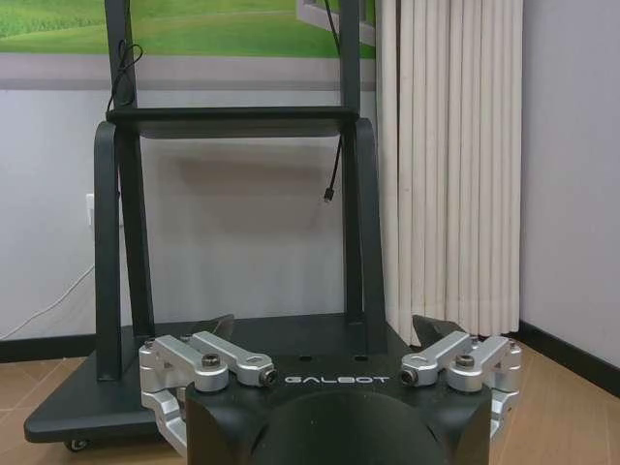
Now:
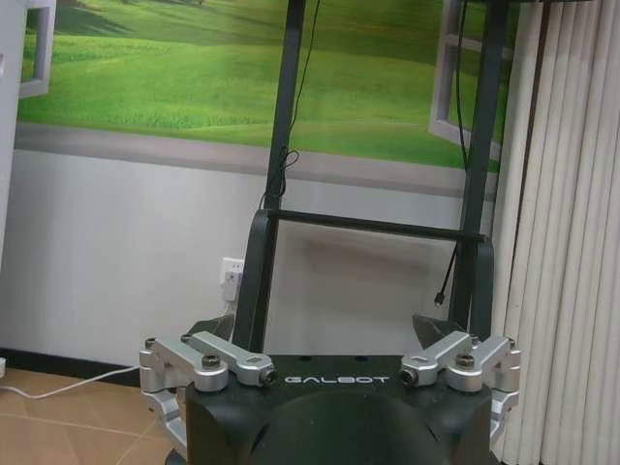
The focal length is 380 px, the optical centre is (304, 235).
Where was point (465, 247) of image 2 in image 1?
[348, 137]
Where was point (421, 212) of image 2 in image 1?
hidden
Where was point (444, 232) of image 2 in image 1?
[314, 110]
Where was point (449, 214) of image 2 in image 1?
hidden
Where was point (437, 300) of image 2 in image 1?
[327, 196]
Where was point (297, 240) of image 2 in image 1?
[168, 161]
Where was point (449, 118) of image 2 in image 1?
[317, 2]
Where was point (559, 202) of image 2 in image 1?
[434, 77]
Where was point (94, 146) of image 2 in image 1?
out of view
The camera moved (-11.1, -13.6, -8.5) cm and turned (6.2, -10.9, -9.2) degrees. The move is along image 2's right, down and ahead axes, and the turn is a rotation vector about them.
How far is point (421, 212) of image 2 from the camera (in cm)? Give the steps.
Match in image 1: hidden, so can't triangulate
Estimated depth ≈ 110.9 cm
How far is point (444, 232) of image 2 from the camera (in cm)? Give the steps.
Match in image 1: (314, 110)
Lens distortion: small
Without the rotation = (314, 110) rotated by (-6.2, 10.9, 9.2) degrees = (403, 160)
Shift in y = 160 − 232 = -72 px
Pixels from centre = 160 − 235 = -75 px
Depth = (focal length × move down − pixels from centre × move ahead) / shift = (380 × (-13.6) − (-75) × (-8.5)) / (-72) = (-5168 − 637.5) / (-72) = -5805.5 / (-72) = 80.6 cm
